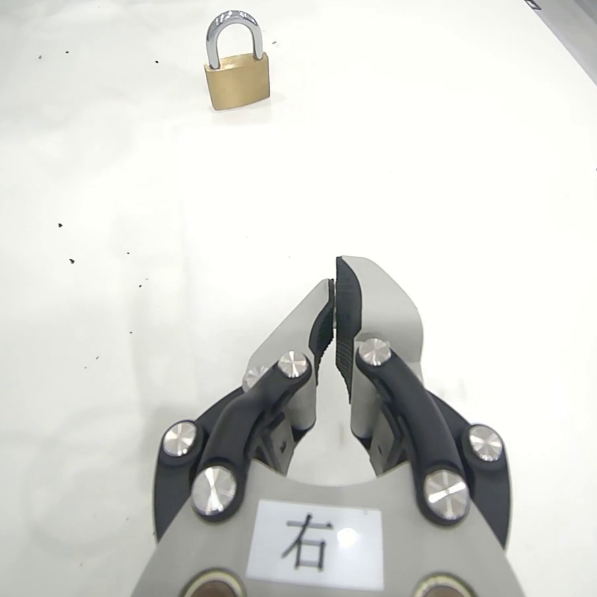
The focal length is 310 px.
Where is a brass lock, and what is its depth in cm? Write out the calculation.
Pixel: (239, 79)
Edges: (227, 11), (243, 105)
Size in the image = sqrt((243 - 227)^2 + (105 - 11)^2) = 95 px
Actual size: about 6.1 cm
Distance from the camera = focal length * actual size / size in the image = 310 * 6.1 / 95 = 19.9 cm
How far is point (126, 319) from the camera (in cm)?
17.1
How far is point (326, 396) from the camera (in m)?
0.169
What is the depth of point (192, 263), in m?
0.188
